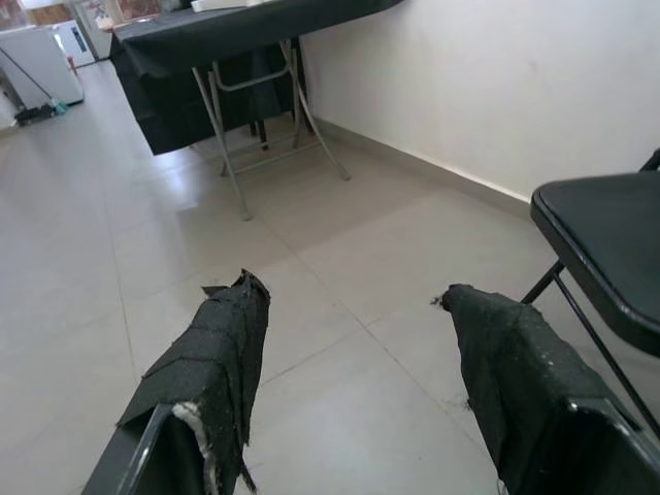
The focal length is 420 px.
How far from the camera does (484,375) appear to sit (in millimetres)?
85

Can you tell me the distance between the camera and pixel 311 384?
39.61 inches

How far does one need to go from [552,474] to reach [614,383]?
1.010 meters

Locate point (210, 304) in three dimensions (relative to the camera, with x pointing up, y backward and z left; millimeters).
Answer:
(-12, -86, 25)

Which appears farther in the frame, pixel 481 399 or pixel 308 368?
pixel 308 368

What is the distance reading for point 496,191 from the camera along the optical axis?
1.394 meters

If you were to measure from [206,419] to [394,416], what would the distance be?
36.34 inches

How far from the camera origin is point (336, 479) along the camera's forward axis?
2.738 ft

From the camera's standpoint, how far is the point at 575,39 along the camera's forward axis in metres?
0.983

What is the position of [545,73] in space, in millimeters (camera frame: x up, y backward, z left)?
(449, -1082, -540)

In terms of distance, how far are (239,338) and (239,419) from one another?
0.049 ft

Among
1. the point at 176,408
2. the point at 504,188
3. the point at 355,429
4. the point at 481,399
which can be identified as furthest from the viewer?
the point at 504,188

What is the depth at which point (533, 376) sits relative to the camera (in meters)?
0.068

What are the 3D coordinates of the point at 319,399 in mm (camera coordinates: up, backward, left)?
(-346, -970, 36)

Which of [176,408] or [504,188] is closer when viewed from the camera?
[176,408]

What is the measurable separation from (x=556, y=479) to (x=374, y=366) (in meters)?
0.981

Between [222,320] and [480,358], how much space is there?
53mm

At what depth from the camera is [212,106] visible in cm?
167.7

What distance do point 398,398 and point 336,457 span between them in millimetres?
183

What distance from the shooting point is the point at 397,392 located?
952 mm

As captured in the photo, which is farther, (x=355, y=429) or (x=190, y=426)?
(x=355, y=429)

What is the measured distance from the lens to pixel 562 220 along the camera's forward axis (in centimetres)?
68.3

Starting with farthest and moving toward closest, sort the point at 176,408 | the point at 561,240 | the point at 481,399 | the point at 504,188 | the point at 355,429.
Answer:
1. the point at 504,188
2. the point at 355,429
3. the point at 561,240
4. the point at 481,399
5. the point at 176,408
